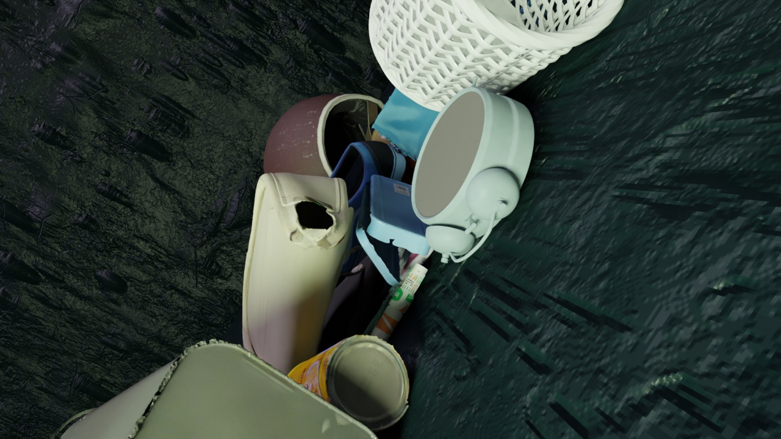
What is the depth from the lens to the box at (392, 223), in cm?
57.3
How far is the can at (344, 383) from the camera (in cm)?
41.9
